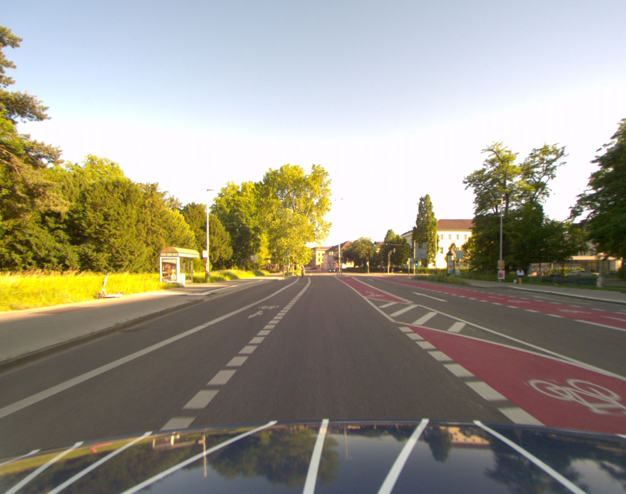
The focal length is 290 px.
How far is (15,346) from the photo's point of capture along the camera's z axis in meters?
6.33

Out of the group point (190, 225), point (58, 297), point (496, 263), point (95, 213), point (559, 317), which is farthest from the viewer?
point (190, 225)

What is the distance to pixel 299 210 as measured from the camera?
72984 mm

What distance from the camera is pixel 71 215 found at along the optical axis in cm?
4595

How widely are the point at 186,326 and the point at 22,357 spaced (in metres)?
3.66

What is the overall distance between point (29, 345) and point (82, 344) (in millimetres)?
943

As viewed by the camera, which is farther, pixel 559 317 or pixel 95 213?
pixel 95 213

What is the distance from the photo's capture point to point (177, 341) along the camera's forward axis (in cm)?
696

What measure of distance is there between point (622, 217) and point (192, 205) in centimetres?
6822

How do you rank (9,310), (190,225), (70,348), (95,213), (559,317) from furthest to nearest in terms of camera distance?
(190,225) → (95,213) → (9,310) → (559,317) → (70,348)

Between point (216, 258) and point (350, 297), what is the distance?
55.2 m

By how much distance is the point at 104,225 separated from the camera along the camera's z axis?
4475cm

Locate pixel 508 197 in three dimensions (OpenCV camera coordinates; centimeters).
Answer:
(2518, -624, 3740)

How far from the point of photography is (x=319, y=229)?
76190 mm

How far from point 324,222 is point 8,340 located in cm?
6973

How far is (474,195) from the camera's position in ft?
138

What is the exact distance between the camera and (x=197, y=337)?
24.0ft

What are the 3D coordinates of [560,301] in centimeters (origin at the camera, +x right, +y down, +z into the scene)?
(1272, 282, 1438)

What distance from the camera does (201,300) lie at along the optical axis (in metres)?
14.2

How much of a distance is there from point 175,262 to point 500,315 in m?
20.8

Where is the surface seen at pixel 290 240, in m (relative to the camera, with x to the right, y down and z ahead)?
(-4.79, -1.15, 64.23)

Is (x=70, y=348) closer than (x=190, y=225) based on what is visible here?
Yes

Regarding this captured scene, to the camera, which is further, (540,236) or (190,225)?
(190,225)
